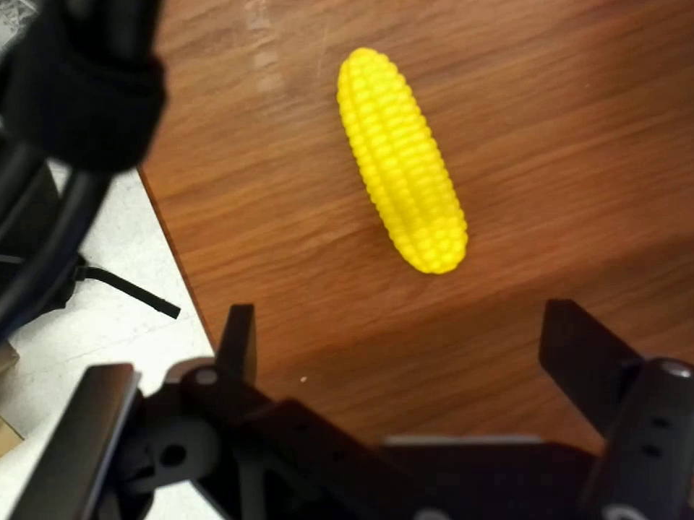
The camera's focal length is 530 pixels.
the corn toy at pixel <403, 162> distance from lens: 0.201 m
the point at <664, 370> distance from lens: 0.121 m
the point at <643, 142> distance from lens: 0.220 m
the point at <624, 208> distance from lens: 0.225 m
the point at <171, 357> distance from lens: 1.092 m
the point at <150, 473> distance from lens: 0.109 m
